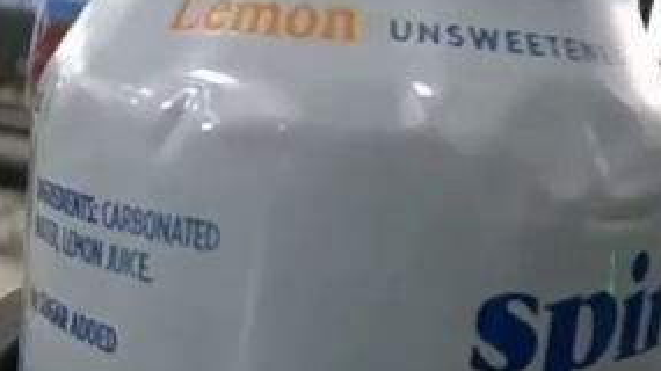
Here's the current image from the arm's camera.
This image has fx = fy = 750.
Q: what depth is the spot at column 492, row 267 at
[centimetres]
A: 5.7 cm.
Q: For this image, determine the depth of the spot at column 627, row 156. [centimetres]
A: 6.1 cm.
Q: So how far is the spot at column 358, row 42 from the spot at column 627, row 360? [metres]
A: 0.034 m.
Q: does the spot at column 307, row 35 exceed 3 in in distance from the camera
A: No.
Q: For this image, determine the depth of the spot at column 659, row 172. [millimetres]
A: 64 mm.
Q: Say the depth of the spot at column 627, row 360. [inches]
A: 2.6 in.
